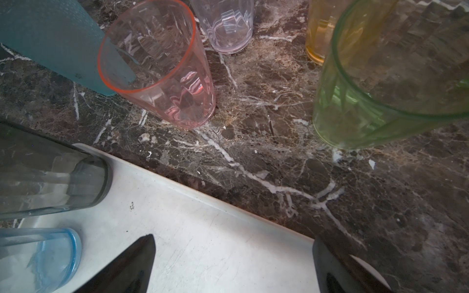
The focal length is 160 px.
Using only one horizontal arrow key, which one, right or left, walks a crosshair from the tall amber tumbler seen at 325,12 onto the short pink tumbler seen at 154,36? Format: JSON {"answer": "left"}
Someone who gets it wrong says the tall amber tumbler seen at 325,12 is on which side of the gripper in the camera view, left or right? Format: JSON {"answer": "left"}
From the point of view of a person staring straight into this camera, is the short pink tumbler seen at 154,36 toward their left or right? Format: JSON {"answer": "right"}
